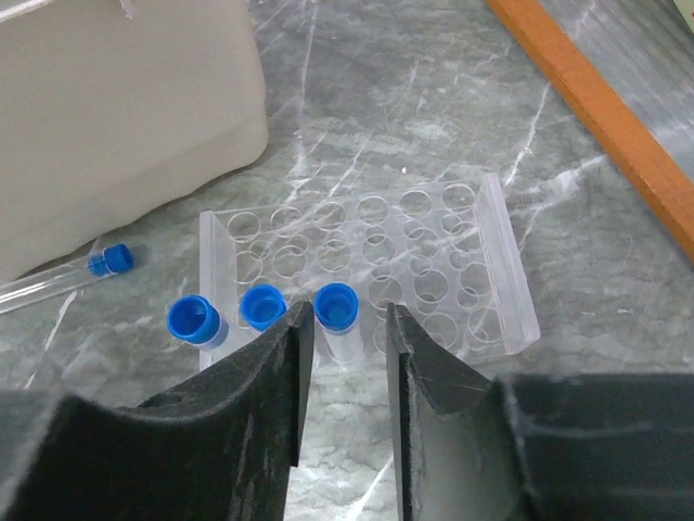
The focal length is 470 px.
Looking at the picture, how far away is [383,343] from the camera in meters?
0.22

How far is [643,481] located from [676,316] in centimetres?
22.5

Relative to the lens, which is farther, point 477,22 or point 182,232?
point 477,22

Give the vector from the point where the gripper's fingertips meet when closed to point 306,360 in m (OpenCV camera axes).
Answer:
(-0.014, 0.014, 0.000)

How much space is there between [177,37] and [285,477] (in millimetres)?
138

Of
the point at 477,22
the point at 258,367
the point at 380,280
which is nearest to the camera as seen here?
the point at 258,367

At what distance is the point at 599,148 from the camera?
0.24 m

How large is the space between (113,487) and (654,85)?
30.8 centimetres

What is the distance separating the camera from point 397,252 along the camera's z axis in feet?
0.76

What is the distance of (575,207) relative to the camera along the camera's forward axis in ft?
0.77

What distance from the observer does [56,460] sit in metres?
0.04

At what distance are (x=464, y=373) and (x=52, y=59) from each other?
0.14 meters

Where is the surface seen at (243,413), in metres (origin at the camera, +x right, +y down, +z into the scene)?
(-0.016, 0.024, 0.076)

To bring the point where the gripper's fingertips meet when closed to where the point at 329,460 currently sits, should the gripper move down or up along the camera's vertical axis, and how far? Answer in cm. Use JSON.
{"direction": "down", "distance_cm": 6.7}

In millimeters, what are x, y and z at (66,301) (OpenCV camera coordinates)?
(-139, 20, 238)

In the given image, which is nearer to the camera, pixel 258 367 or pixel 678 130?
pixel 258 367

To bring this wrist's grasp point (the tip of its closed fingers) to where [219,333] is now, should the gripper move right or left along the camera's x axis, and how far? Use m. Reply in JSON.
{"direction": "left", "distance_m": 0.039}

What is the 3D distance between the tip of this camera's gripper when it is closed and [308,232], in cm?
9.8

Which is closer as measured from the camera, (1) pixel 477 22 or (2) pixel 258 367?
(2) pixel 258 367

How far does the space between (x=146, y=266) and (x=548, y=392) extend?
0.24 m

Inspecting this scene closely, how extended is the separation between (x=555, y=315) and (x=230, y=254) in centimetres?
15.9

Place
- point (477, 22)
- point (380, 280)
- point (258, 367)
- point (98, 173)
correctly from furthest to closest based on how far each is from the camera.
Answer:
point (477, 22) > point (380, 280) > point (98, 173) > point (258, 367)

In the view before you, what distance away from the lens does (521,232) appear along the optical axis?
0.23 meters

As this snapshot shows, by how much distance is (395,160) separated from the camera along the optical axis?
0.25 m

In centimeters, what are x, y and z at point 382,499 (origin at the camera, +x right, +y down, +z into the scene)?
(1.5, 9.9, 19.4)

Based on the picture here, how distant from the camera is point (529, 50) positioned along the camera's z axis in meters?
0.25

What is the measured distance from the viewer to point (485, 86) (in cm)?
26.6
